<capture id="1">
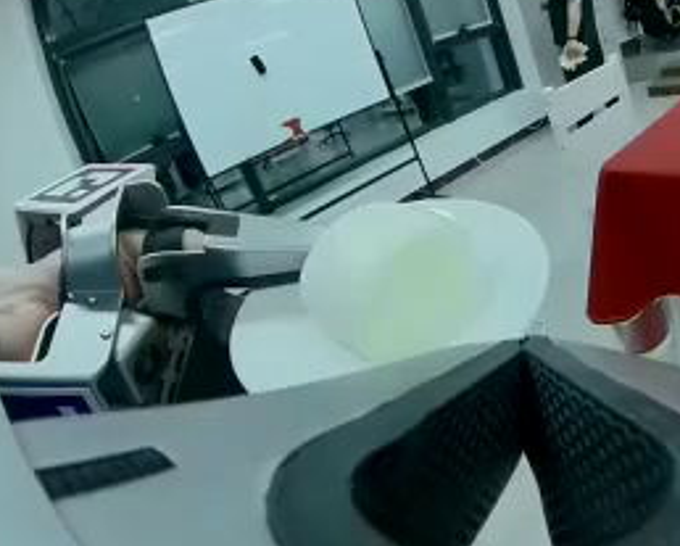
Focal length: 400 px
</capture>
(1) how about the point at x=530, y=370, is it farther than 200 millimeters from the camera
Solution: no
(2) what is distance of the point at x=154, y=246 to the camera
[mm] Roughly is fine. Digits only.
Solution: 231
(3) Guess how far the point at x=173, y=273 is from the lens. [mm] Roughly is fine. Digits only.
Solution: 233
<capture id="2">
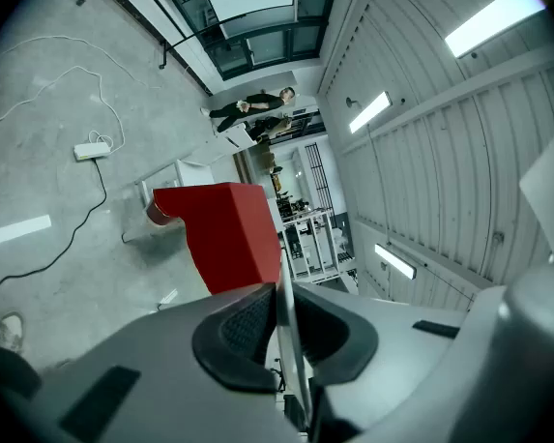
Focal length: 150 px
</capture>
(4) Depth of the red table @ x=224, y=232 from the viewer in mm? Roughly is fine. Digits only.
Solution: 446
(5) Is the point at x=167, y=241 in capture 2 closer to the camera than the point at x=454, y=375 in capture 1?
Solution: no
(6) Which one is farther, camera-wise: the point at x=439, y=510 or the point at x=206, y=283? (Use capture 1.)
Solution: point at x=206, y=283
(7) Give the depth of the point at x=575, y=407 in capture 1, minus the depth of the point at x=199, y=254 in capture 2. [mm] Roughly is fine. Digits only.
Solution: -386
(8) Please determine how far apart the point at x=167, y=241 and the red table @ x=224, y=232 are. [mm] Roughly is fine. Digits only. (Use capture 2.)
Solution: 935
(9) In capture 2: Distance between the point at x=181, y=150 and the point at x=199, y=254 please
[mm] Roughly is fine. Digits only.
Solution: 1525
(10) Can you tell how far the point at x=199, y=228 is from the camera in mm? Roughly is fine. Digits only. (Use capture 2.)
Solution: 457
